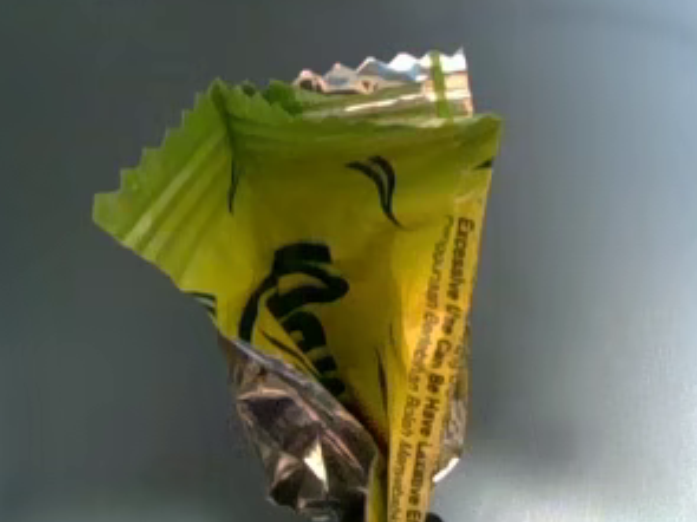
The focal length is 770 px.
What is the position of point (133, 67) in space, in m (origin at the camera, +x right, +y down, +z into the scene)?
(-0.030, -0.027, 0.110)

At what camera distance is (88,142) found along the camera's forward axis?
0.11 m

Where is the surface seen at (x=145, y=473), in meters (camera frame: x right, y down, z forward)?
(-0.030, 0.032, 0.115)

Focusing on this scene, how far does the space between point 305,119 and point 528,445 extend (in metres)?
0.06

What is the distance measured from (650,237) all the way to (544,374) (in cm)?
2.5

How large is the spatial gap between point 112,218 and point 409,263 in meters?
0.03

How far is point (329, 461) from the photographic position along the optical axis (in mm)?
82

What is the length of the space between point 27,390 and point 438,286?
71 millimetres

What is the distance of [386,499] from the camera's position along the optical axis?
7.6cm

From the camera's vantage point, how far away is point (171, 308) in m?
0.11

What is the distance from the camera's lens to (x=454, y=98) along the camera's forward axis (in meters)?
0.08

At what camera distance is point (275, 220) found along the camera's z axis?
0.08 metres

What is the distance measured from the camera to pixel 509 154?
0.11 m

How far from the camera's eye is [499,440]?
113mm

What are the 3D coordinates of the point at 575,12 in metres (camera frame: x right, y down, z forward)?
(0.032, -0.035, 0.107)

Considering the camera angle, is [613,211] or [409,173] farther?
[613,211]

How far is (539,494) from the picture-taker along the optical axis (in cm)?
11.3

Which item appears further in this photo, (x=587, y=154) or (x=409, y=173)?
(x=587, y=154)

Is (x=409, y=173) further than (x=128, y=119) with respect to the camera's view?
No

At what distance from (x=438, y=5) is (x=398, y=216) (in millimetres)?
44

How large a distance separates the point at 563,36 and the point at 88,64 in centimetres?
6.7
